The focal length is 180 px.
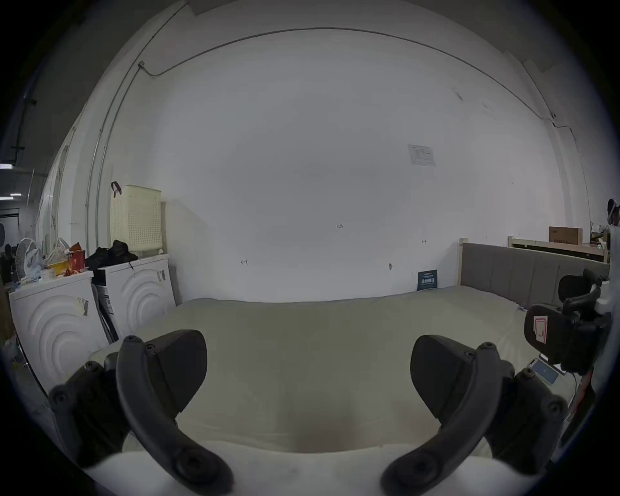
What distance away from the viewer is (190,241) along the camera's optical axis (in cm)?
118.4

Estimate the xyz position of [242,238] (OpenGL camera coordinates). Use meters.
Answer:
(-0.457, 0.069, -1.169)

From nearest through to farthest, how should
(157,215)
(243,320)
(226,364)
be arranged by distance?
(226,364), (243,320), (157,215)

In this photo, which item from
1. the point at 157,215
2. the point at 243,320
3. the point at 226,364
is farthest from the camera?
the point at 157,215

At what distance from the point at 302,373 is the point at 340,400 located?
15.7 cm

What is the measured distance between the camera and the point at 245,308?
102.2 cm

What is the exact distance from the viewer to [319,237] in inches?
45.25

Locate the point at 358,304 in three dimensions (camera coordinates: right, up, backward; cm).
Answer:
(27.9, -32.2, -101.7)

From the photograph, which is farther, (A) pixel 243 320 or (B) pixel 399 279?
(B) pixel 399 279

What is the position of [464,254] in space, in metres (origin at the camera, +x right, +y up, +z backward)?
(1.108, -0.039, -1.021)

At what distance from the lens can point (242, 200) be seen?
1150 millimetres

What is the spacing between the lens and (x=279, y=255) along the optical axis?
45.94 inches

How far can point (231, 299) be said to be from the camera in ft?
3.940

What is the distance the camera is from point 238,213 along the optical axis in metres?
1.158

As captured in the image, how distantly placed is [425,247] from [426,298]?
1.248 ft

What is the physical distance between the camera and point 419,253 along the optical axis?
113.3cm

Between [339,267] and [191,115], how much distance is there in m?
1.782

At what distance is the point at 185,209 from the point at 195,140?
57.7cm

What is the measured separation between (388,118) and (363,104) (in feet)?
0.714

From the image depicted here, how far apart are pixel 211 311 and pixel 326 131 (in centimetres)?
137.5

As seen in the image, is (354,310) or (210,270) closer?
(354,310)

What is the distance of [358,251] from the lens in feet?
3.761

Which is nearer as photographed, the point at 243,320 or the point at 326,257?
the point at 243,320
